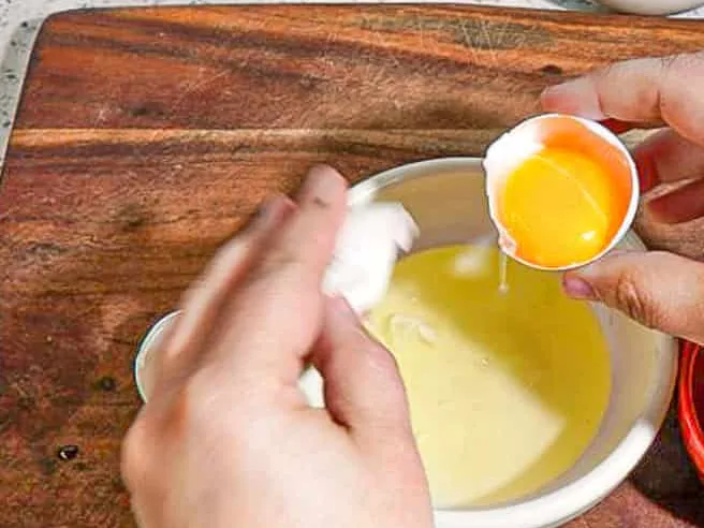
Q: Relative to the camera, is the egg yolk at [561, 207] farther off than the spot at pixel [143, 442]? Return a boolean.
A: True
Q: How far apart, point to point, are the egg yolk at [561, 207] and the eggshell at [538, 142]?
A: Approx. 23 millimetres
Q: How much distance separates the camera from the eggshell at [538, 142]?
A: Approx. 561 millimetres
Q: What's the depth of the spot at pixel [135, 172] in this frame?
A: Approx. 625 millimetres
